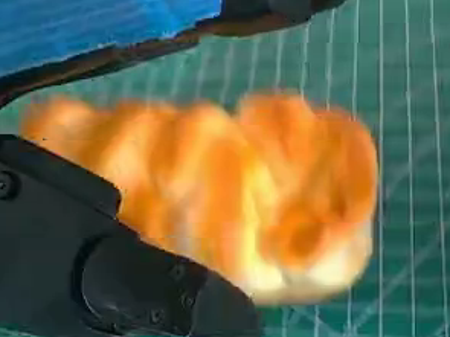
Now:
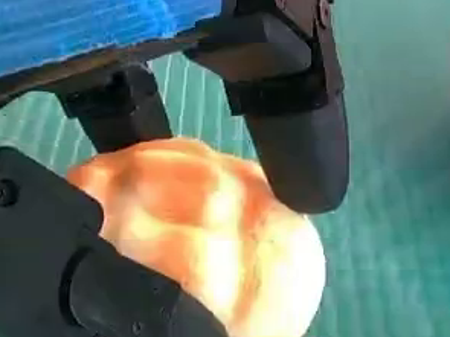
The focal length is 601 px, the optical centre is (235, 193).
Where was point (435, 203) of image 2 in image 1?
out of view
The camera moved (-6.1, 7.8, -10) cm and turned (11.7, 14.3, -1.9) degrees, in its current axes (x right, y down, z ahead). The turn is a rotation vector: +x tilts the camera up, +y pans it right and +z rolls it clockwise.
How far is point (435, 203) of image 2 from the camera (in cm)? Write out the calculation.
Same point in image 1: out of view, so can't triangulate
Depth by eye ≈ 28.0 cm
